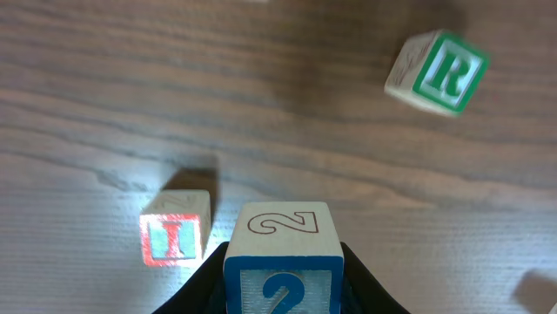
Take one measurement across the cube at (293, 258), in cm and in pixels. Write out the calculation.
Physical size ≈ 2.9 cm
Opposite edges: (224, 258), (343, 258)
Size in the image = 343 - 224 = 119 px
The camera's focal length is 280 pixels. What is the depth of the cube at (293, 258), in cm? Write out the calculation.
Depth = focal length * physical size / size in the image = 280 * 2.9 / 119 = 6.8 cm
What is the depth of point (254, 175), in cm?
17.0
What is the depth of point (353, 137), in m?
0.17
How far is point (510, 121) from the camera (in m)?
0.17
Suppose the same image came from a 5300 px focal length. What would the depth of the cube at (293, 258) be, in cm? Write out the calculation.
Depth = focal length * physical size / size in the image = 5300 * 2.9 / 119 = 129.2 cm
